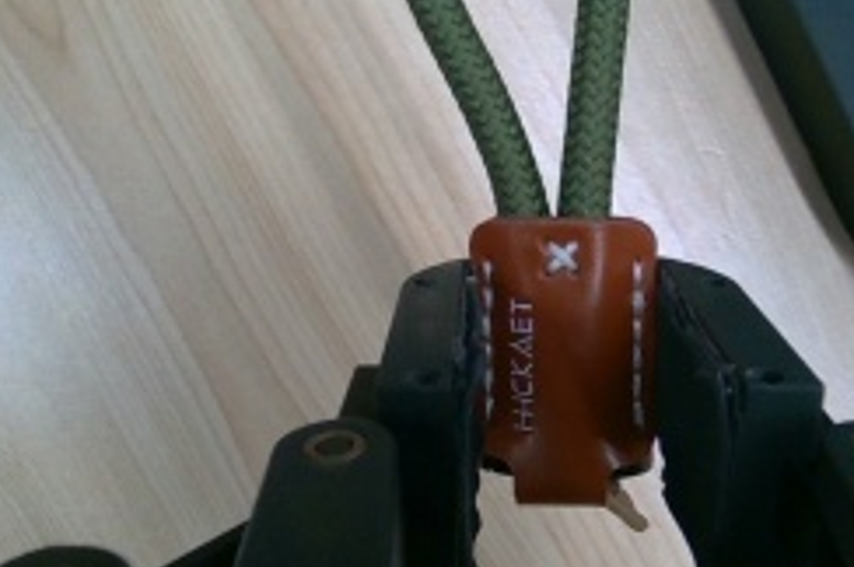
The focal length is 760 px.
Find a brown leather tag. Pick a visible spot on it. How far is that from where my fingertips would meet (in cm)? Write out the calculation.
Where the fingertips would meet: pixel (559, 323), depth ≈ 11.2 cm
Brown leather tag: pixel (565, 271), depth ≈ 9.0 cm
Forward = object depth − fingertip depth = 9.0 − 11.2 = -2.2 cm
Right of the fingertips ≈ -0.1 cm
Down from the fingertips ≈ -0.7 cm
Straight-line distance = √(forward² + right² + down²) = √((-2.2)² + (-0.1)² + (-0.7)²) = 2.3 cm
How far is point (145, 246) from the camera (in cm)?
22.1
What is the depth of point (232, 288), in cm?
22.2
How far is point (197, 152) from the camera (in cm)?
22.1
